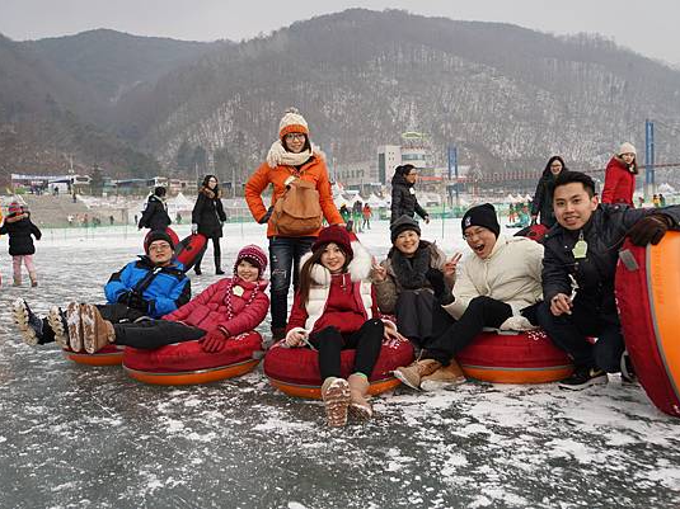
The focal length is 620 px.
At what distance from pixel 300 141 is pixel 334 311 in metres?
1.41

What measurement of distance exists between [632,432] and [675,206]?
1.13 m

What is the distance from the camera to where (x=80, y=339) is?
372 centimetres

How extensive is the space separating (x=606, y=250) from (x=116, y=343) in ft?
9.51

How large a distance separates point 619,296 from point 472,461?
41.4 inches

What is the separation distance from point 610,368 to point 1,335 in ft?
16.2

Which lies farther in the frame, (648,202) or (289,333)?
(648,202)

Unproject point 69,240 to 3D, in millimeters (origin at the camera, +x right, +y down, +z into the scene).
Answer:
(-10789, -557, 24851)

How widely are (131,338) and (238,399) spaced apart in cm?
79

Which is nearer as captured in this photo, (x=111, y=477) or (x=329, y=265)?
(x=111, y=477)

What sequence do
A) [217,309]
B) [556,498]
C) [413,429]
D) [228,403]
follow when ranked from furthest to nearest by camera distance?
[217,309] → [228,403] → [413,429] → [556,498]

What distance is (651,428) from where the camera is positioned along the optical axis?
9.29ft

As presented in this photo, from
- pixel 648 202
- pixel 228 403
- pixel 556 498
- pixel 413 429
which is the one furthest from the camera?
pixel 648 202

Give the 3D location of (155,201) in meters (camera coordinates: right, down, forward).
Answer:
(-2.81, -0.81, 9.47)

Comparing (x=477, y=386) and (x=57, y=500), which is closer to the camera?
(x=57, y=500)

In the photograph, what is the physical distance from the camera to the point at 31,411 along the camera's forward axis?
3.41m

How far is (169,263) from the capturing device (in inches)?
185

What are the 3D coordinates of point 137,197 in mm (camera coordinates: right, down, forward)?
(-22703, -6429, 69863)

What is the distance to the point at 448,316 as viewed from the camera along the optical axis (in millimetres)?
3944

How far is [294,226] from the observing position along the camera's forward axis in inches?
173

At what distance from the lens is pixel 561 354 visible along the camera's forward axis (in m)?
3.60

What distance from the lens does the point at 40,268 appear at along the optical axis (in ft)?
39.5

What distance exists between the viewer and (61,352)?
4875mm
